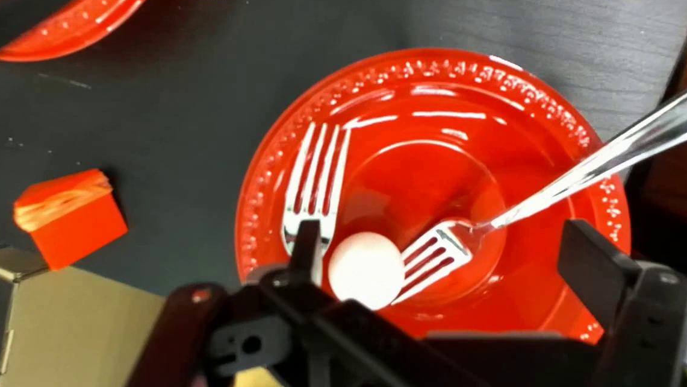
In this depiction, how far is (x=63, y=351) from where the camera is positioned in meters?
0.449

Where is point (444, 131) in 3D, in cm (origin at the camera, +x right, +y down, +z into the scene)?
(5.1, -3.1, 21.9)

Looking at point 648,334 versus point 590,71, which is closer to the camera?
point 648,334

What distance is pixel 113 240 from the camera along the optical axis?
10.66 inches

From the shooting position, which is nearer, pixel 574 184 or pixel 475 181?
pixel 574 184

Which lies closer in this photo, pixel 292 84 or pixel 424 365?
pixel 424 365

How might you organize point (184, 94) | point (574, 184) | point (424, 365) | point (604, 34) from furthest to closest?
point (184, 94) > point (604, 34) > point (574, 184) > point (424, 365)

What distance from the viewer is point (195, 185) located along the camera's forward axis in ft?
0.847

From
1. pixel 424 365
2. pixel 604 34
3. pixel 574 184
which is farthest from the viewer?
pixel 604 34

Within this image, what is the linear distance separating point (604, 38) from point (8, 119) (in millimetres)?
333

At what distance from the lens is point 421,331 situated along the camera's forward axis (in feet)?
0.797

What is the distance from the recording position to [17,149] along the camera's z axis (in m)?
0.267

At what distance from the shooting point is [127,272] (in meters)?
0.275

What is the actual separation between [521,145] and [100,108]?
22.9 cm

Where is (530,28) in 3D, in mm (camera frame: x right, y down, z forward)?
(95, -84, 222)

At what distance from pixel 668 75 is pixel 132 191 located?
298mm

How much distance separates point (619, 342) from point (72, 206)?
249 millimetres

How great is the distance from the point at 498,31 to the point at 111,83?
0.213 m

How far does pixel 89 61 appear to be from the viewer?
25.1cm

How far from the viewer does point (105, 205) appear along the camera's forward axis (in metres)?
0.252

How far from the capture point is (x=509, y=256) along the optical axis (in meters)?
0.237

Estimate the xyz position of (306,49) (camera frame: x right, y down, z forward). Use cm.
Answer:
(-2.0, -7.7, 23.6)

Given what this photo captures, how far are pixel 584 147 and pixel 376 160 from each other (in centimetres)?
9.7
